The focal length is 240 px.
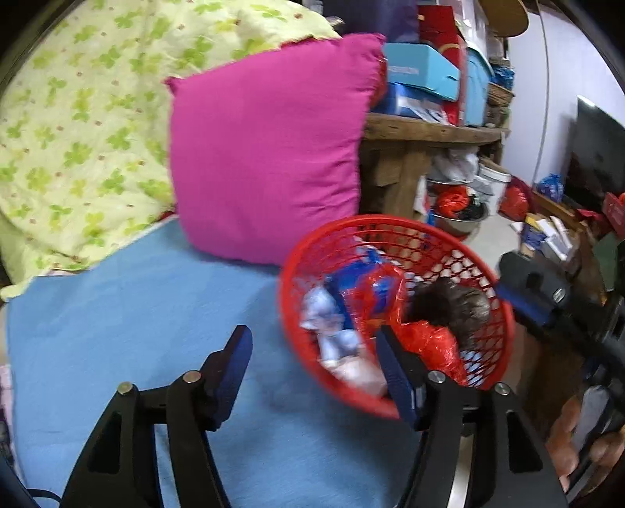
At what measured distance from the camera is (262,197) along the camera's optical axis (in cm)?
30.3

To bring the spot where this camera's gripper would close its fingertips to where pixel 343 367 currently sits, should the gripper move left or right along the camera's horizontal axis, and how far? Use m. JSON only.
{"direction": "right", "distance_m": 0.026}

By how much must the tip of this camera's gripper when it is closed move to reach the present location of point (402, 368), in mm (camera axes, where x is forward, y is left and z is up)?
(-48, -35, -4)

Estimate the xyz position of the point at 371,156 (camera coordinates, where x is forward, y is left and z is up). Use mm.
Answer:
(419, -114, 216)

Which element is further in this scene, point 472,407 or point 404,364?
point 404,364

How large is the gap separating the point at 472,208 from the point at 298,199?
1.181 metres

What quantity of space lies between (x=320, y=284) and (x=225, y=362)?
0.599ft

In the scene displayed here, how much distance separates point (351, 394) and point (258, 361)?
18.7cm

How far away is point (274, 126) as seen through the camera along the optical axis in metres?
0.256

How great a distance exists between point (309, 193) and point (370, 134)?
14.1cm

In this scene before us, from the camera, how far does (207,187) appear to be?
33.0cm

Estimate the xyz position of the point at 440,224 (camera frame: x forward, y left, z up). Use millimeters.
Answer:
(1096, -661, 230)

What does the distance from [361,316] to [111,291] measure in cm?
52.3

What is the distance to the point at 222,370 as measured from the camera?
83mm

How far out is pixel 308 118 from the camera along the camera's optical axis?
244mm

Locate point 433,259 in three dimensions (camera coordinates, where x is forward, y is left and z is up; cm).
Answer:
(28.9, -16.0, 1.3)

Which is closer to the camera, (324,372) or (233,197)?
(324,372)

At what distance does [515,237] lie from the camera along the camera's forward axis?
121.8 cm

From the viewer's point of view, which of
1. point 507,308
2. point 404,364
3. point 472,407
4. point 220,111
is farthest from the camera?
point 220,111

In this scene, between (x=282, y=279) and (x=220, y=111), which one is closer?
(x=282, y=279)

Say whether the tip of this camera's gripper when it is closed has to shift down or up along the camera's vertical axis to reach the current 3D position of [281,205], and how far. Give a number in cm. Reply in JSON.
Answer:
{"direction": "up", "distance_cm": 11.7}

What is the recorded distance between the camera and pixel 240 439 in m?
0.213

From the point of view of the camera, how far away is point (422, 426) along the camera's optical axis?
0.063m

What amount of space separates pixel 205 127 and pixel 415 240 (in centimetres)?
34.2

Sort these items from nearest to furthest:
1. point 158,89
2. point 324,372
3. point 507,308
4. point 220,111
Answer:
1. point 324,372
2. point 507,308
3. point 220,111
4. point 158,89

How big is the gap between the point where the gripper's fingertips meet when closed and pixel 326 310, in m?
0.104

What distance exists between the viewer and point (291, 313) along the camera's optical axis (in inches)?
7.21
